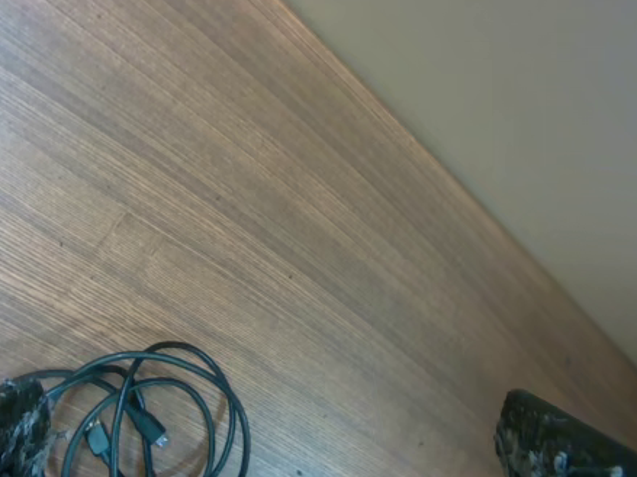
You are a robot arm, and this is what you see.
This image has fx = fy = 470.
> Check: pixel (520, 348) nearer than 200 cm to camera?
Yes.
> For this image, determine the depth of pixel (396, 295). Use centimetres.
53.7
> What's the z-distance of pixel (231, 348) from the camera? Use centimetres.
41.5
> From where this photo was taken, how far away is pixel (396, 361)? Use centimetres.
52.5
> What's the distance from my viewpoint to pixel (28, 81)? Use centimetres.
34.6
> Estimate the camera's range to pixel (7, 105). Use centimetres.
33.5
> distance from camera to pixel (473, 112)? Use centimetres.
52.1
